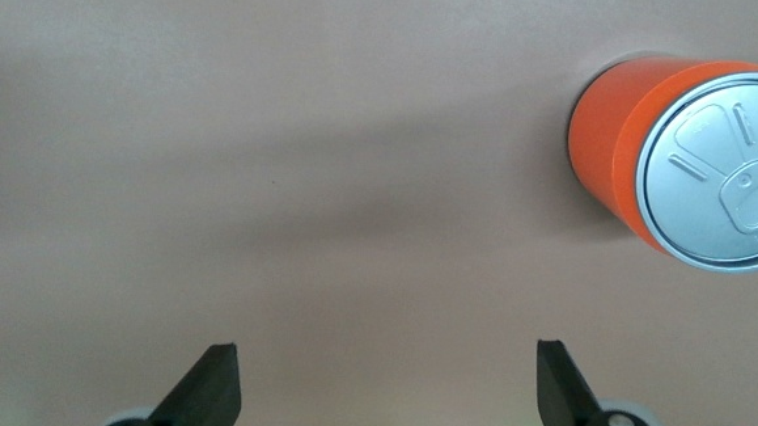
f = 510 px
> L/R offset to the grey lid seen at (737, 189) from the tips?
right 10 in
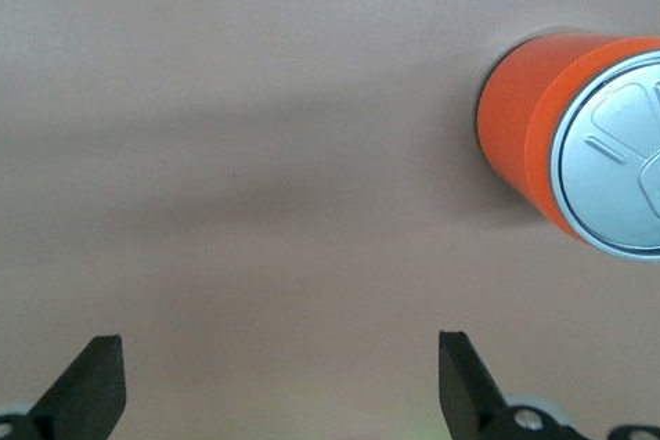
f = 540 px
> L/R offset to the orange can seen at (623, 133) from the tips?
right 9 in
